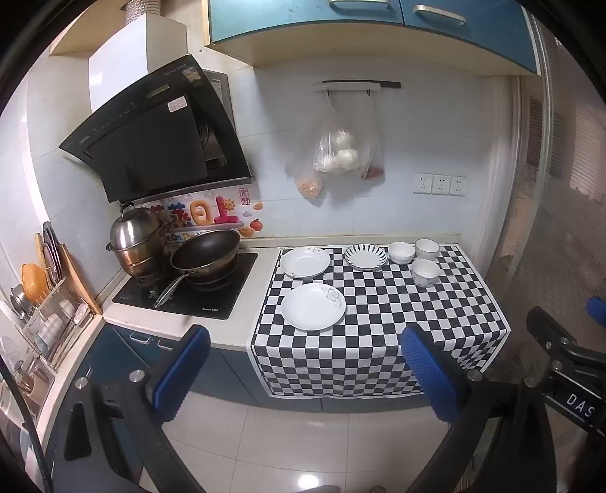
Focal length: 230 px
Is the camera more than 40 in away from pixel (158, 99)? Nope
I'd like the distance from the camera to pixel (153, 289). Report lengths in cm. 94 cm
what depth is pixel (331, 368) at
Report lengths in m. 0.64 m
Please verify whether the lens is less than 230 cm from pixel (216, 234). Yep
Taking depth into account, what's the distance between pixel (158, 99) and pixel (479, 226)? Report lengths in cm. 136 cm
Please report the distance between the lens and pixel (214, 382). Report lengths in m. 0.96 m
